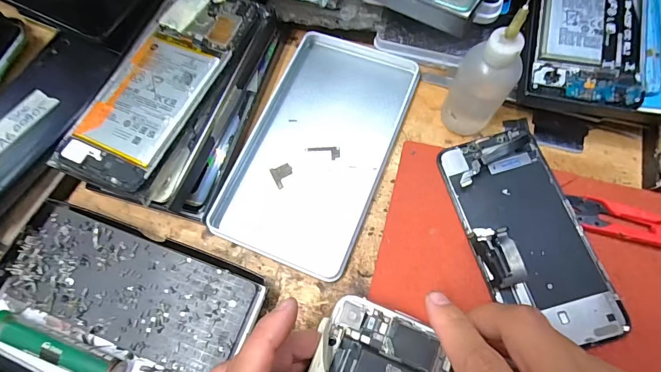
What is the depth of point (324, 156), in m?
0.277
